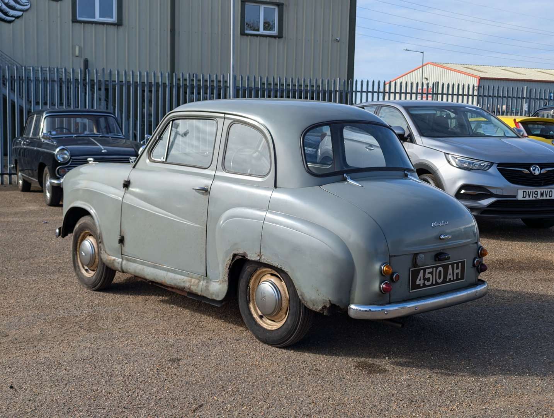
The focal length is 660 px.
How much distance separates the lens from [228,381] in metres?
4.03

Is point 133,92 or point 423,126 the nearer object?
point 423,126

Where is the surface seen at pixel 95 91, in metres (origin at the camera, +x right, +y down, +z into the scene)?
(-4.11, -2.65, 15.01)

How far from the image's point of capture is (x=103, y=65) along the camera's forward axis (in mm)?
20922

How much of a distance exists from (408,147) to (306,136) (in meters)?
5.18

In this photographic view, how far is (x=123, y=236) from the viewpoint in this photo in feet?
18.5

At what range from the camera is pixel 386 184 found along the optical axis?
15.7 feet

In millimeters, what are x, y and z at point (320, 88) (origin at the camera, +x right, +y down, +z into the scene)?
(1169, -3254, 17969)

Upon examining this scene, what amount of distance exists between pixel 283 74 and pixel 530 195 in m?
15.2

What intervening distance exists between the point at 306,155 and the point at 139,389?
193cm

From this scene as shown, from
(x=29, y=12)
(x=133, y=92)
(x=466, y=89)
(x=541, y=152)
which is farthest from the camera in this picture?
(x=466, y=89)

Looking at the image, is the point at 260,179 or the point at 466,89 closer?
the point at 260,179

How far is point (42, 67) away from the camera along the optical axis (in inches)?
605

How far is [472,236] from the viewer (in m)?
4.73

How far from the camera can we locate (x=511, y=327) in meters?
5.20

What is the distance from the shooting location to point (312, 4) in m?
23.1

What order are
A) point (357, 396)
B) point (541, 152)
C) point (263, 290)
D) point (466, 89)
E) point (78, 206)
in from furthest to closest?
1. point (466, 89)
2. point (541, 152)
3. point (78, 206)
4. point (263, 290)
5. point (357, 396)

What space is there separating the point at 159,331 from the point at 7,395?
53.3 inches

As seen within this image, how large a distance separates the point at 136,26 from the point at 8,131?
7.56 meters

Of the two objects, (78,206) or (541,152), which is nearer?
(78,206)

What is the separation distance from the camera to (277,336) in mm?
4512

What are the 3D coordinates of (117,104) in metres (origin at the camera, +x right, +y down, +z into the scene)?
(-3.76, -2.46, 15.63)

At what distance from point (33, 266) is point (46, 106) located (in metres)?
10.1
